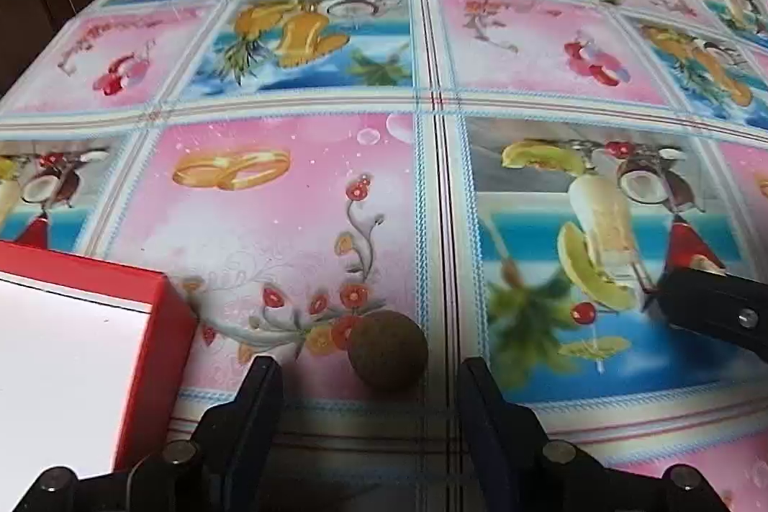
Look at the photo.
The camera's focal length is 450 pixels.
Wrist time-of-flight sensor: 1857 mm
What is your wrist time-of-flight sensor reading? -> Your wrist time-of-flight sensor reads 1857 mm.
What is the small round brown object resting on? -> It is resting on a colorful patterned tablecloth.
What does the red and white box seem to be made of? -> Cardboard
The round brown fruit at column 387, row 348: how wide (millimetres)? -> 22 mm
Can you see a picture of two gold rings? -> Yes, two gold rings are pictured on a pink square.
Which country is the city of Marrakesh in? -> Marrakesh is in Morocco.
